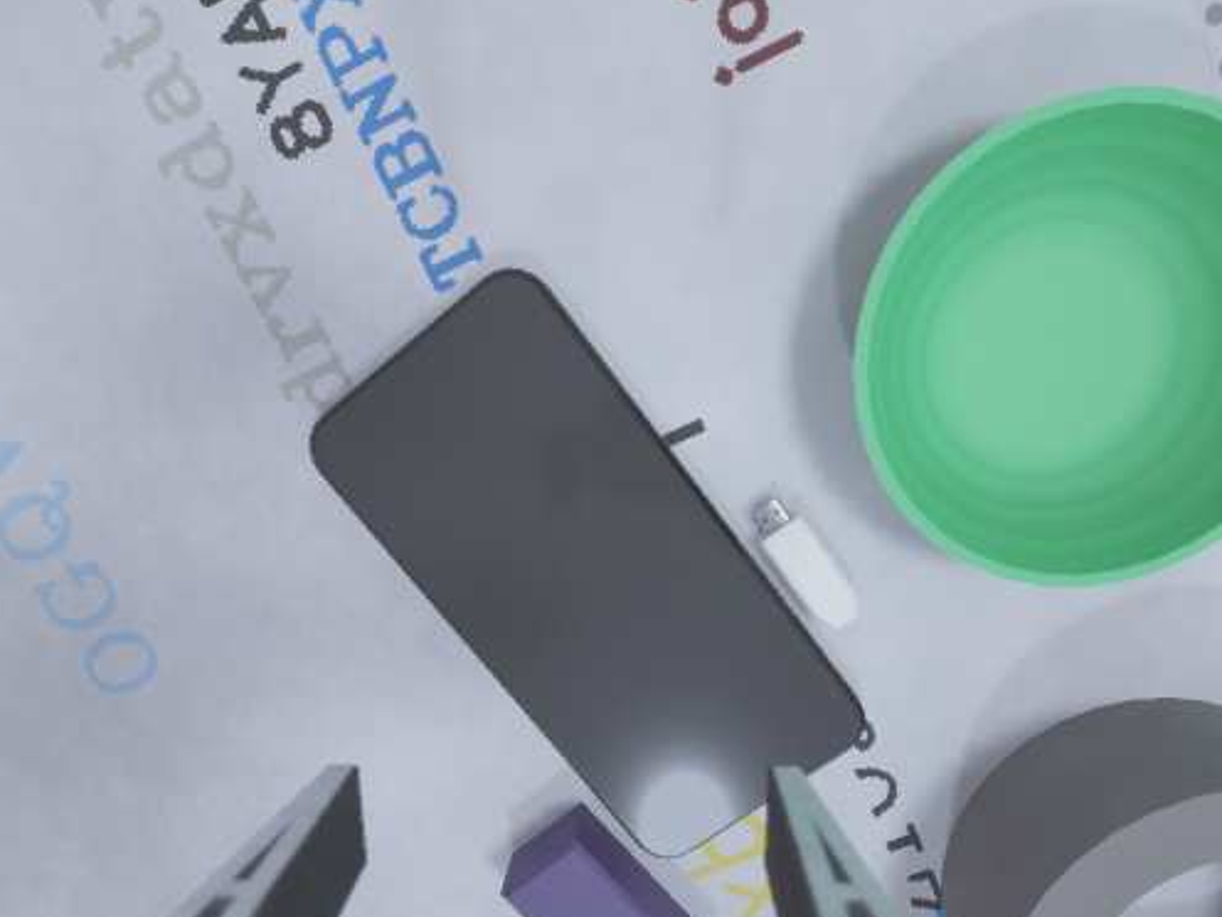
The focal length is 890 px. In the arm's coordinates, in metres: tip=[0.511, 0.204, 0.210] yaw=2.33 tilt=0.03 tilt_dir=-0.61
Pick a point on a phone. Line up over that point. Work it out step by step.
Phone: at (585, 565)
Going straight down, the gripper lands at: (613, 578)
Offset right in the image ≈ -0.007 m
Offset up in the image ≈ 0.003 m
Image right, in the arm's axes = (cos(yaw), sin(yaw)) = (cos(2.33), sin(2.33)) = (-0.688, 0.725)
Image up, in the arm's axes = (-sin(yaw), cos(yaw)) = (-0.725, -0.688)
Move = offset right × image right + offset up × image up = -0.007 × (-0.688, 0.725) + 0.003 × (-0.725, -0.688) = (0.003, -0.007) m
New position = tip + move = (0.511, 0.204) + (0.003, -0.007) = (0.514, 0.197) m
Length of the move = √(0.003² + (-0.007)²) = 0.008 m
Already lined up (within 0.02 m)? 0.008 < 0.02, so yes
